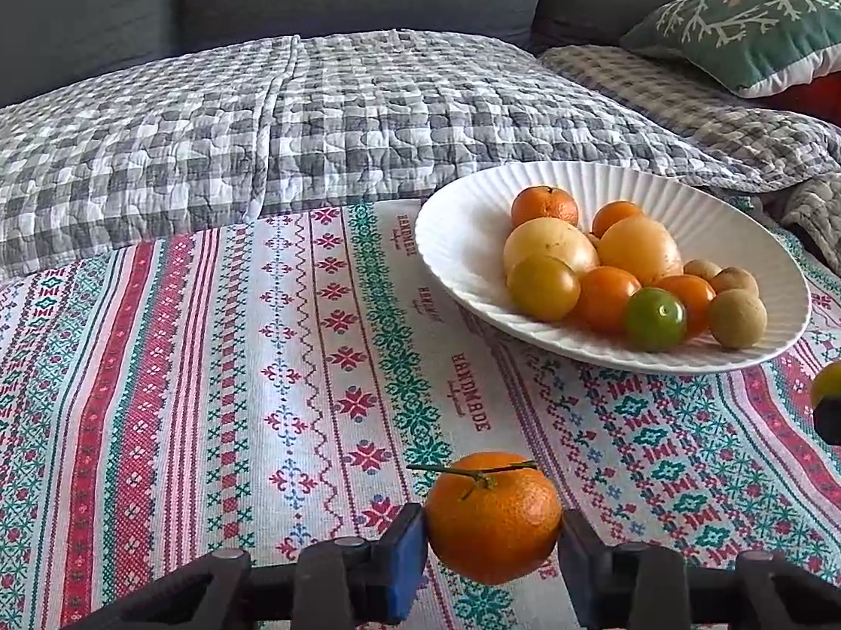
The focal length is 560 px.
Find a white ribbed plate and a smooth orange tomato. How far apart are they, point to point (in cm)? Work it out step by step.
White ribbed plate: at (464, 226), depth ≈ 29.9 cm
Smooth orange tomato: at (606, 287), depth ≈ 24.4 cm
Gap in the image plane ≈ 8.0 cm
Depth gap = 29.9 − 24.4 = 5.5 cm
Distance = √(gap in the image plane² + depth gap²) = √(8.0² + 5.5²) = 9.7 cm
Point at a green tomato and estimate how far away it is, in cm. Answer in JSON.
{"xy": [656, 318], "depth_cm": 22.2}
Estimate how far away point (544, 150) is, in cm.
38.3
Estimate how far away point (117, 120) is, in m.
0.338
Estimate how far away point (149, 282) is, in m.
0.291
